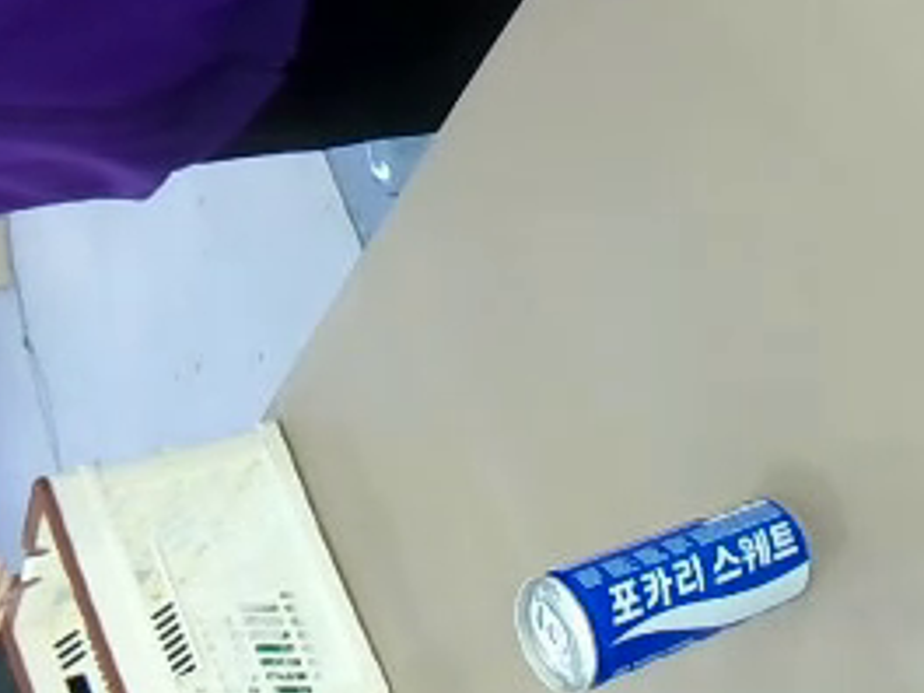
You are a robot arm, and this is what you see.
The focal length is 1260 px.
Estimate the can @ x=621, y=610's real width, not how big it looks in the image. Answer in cm. No need to be exact. Digits only.
=> 5
I want to know how far the basket @ x=187, y=645 is from the can @ x=621, y=610. Answer in cm. No need to be exact. Digits only.
=> 50
Actual length of the can @ x=621, y=610, please. Answer in cm. No need to be exact. Digits only.
=> 14
